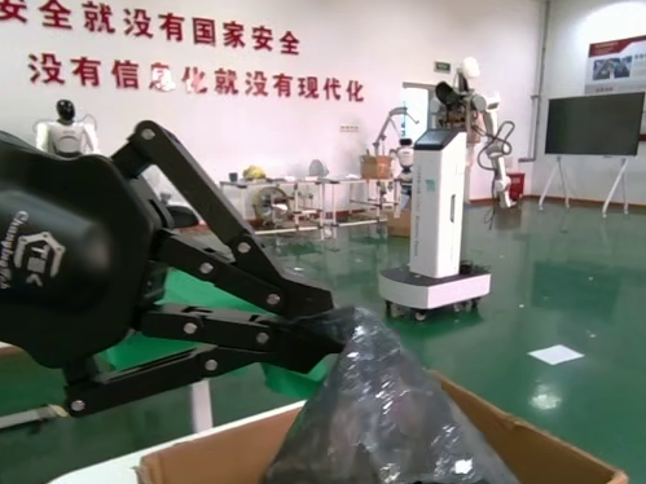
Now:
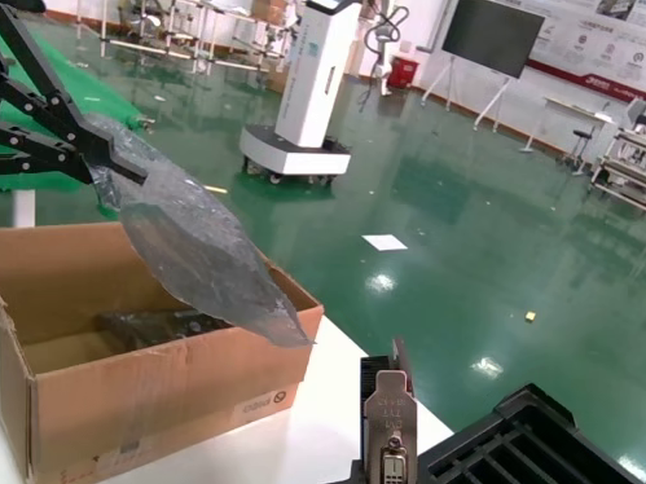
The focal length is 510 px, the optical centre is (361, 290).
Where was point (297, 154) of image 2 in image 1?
[437, 286]
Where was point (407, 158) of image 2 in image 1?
[539, 264]
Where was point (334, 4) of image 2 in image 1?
[441, 139]
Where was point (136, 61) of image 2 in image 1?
[273, 244]
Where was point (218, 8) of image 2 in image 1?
[333, 180]
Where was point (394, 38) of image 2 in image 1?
[506, 151]
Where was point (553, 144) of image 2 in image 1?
out of view
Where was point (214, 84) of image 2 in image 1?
[341, 245]
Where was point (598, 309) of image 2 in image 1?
out of view
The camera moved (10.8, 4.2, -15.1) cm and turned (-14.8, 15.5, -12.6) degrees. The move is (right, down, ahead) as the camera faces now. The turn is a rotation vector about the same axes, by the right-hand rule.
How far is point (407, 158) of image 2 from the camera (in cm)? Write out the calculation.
Same point in image 1: (539, 264)
Lens distortion: small
Corrected for the turn = (539, 264) rotated by (14.8, -15.5, 12.6) degrees = (414, 157)
Shift in x = 414 − 407 = 7 px, too small to triangulate
Estimated depth ≈ 473.8 cm
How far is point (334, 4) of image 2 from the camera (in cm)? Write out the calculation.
Same point in image 1: (441, 139)
Lens distortion: small
Corrected for the turn = (441, 139) rotated by (14.8, -15.5, 12.6) degrees = (353, -7)
Shift in x = 353 − 334 = 19 px
Pixels from centre = 353 − 361 = -8 px
Depth = (focal length × move right − pixels from centre × move ahead) ÷ shift = (510 × 10.8 − (-8) × (-15.1)) ÷ 19 = (5508 − 120.8) ÷ 19 = 5387.2 ÷ 19 = 283.5 cm
